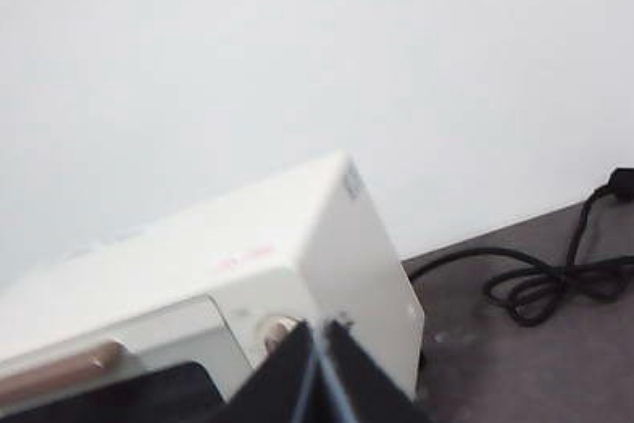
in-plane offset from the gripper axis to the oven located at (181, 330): 9.2 centimetres to the left / 18.3 centimetres down
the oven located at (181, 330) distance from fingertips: 36.5 centimetres
